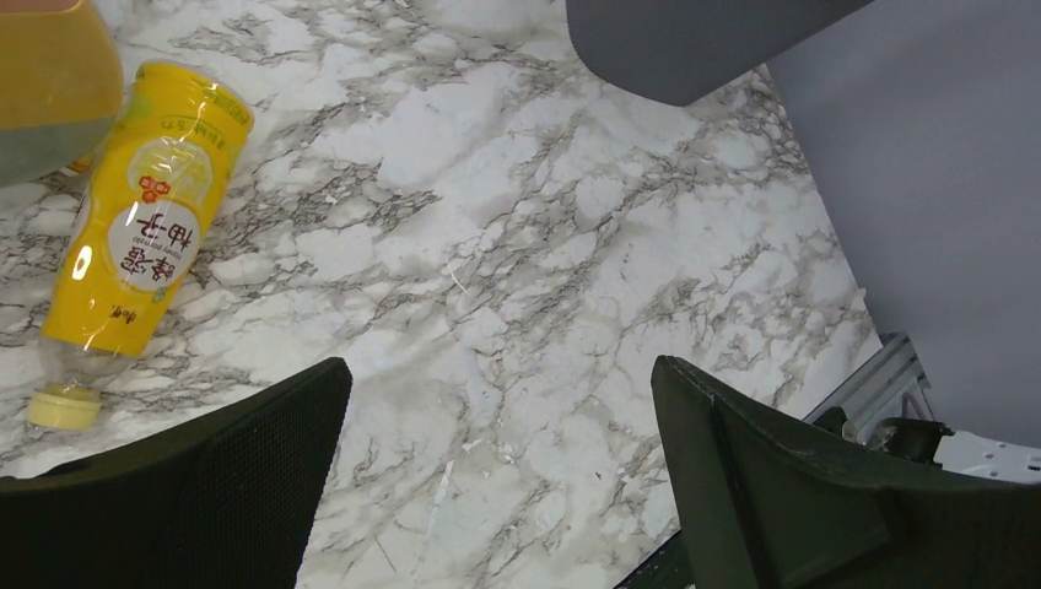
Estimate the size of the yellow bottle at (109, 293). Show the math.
Physical size ≈ 21.4 cm
Edges: (54, 426), (202, 75)
Size in pixels = √((202 − 54)² + (426 − 75)²) = 381 px
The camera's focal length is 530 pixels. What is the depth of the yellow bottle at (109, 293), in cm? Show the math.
Distance = focal length × physical size ÷ size in pixels = 530 × 21.4 ÷ 381 = 29.8 cm
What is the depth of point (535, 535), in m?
0.443
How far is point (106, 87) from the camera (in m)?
0.254
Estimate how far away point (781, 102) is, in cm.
74.5
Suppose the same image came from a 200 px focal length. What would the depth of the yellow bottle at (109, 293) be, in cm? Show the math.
Distance = focal length × physical size ÷ size in pixels = 200 × 21.4 ÷ 381 = 11.2 cm
